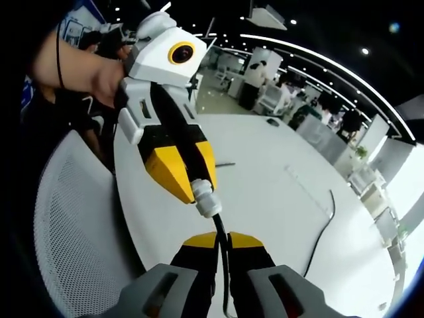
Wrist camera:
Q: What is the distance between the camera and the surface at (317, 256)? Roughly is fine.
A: 11 in
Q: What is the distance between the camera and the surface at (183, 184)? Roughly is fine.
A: 4 in
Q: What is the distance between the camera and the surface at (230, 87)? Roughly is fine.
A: 144 in
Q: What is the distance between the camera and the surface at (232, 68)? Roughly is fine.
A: 173 in
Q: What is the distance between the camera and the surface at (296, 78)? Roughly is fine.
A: 95 in
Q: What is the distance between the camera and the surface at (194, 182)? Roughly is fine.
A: 4 in
